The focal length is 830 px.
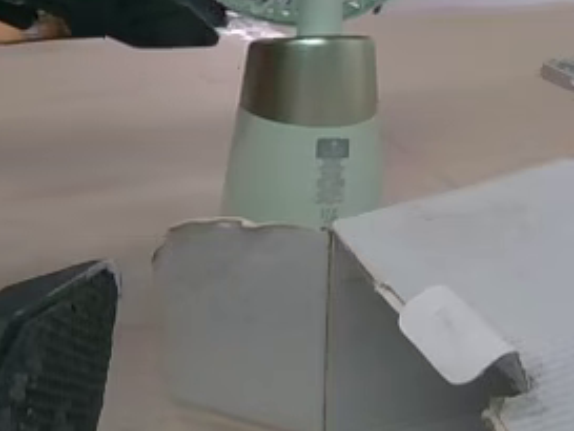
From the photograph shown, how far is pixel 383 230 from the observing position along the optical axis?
0.749ft

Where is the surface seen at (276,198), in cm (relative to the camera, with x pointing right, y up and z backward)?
(-0.4, 0.7, -36.9)

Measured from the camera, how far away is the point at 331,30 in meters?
0.348

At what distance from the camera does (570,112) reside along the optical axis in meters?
0.556

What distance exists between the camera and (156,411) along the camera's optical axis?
0.285m

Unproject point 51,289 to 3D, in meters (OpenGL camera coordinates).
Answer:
(-0.023, -0.007, -0.083)

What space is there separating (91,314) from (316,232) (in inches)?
5.97

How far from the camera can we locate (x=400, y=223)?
0.758 feet

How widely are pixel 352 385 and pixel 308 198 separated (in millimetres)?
117

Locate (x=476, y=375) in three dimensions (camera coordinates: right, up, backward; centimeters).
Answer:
(3.8, -3.2, -16.4)

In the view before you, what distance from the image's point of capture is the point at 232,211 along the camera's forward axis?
0.393 metres

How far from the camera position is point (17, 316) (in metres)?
0.075

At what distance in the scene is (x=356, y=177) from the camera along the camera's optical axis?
36.6cm

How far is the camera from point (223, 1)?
1.137 feet

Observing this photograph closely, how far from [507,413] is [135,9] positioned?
0.231 metres
